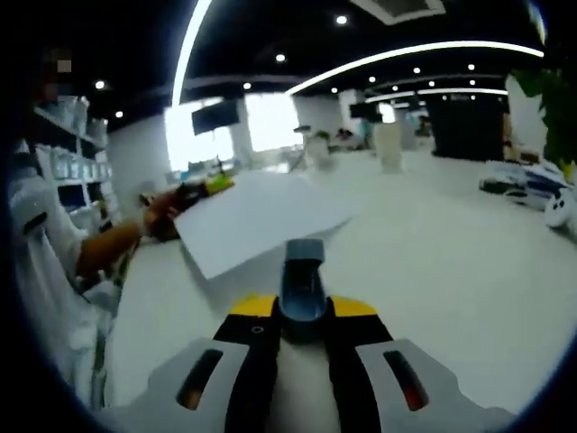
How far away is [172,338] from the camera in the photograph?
0.331 ft

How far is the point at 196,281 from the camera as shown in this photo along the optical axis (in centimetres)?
17.5

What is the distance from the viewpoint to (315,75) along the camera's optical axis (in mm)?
4472

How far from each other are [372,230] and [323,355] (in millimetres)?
157

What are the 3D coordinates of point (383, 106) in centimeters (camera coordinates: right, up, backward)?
(278.1, 344.3, -530.4)

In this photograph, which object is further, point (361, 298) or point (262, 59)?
point (262, 59)

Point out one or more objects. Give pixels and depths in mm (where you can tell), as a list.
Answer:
- white table (433,271): 124 mm
- blue-grey punch (302,280): 114 mm
- white sleeve (41,234)

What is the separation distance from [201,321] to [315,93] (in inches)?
269.83

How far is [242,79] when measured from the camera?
368.6cm

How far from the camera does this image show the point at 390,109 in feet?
17.145

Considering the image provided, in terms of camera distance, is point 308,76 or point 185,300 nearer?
point 185,300

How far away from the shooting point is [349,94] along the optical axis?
5626mm

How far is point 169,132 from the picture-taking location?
3.491 meters

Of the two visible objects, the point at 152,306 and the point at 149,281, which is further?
the point at 149,281

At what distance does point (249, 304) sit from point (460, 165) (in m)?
0.664

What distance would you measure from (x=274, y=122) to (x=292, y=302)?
5613 mm

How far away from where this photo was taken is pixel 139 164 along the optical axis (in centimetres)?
315.8

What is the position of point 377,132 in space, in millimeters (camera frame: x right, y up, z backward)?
(201, 203, -443)
